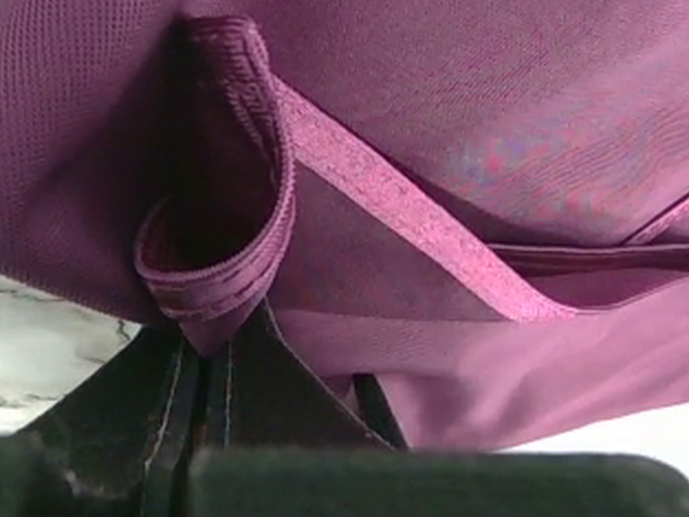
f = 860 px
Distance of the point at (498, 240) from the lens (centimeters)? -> Approximately 15.6 centimeters.
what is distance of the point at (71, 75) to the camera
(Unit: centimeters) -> Approximately 8.4 centimeters.
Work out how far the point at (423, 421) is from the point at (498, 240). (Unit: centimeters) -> Approximately 6.9 centimeters.
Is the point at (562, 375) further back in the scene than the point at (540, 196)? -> Yes.
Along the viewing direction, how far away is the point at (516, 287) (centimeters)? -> Approximately 15.8 centimeters.
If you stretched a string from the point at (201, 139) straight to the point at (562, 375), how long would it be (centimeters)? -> Approximately 13.5 centimeters.
